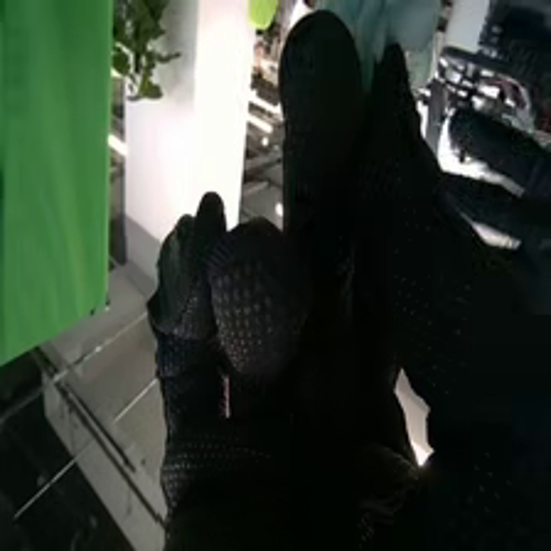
**Question:** Estimate the distance between the camera and the surface at (43, 75). (in metres) Digits only.
**Answer:** 1.035

**Question:** how far between the surface at (45, 375) and the surface at (20, 190)
(in metres) Digits only.
**Answer:** 1.606

**Question:** how far away is the surface at (13, 343) from the camera in this shot
(in metres) Digits only.
**Answer:** 1.100

**Question:** Distance of the surface at (45, 229) from the lens (metres)? Digits only.
**Answer:** 1.127

**Question:** Which one's nearer, the surface at (20, 190) or the surface at (84, 257)?
**Answer:** surface at (20, 190)

